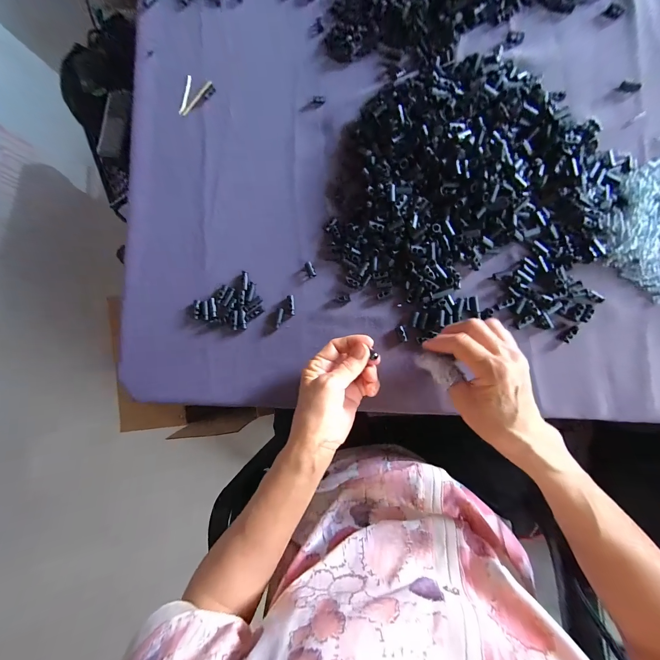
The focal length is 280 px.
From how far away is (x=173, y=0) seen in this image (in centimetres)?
40.3

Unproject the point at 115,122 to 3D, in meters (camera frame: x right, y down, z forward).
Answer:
(-0.438, -0.424, 0.573)

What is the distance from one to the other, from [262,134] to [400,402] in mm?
383

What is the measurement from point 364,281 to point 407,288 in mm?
50

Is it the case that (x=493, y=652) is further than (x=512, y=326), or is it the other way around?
(x=512, y=326)

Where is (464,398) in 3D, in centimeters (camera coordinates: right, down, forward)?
(11.8, 6.0, 24.6)

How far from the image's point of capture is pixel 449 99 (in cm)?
29.4

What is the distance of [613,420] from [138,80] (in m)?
0.730

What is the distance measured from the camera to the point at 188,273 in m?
0.362

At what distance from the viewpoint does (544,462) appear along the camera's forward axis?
0.741 ft

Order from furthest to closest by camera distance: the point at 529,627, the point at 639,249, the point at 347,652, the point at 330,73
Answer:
the point at 330,73 > the point at 639,249 > the point at 529,627 > the point at 347,652

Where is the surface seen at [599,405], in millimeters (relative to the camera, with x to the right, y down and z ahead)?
(281, 79, 293)

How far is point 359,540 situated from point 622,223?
415mm

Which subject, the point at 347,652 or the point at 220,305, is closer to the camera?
the point at 347,652

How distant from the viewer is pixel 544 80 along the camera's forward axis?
0.316m

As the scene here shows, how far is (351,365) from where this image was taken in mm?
270

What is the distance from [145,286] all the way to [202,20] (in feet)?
1.266

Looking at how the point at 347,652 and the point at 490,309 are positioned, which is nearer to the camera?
the point at 347,652

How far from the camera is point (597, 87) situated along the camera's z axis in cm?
31.9

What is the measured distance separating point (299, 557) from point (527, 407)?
26.4cm

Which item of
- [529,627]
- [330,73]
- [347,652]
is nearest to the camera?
[347,652]

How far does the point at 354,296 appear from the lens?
332mm

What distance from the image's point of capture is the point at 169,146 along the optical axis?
37.7 cm
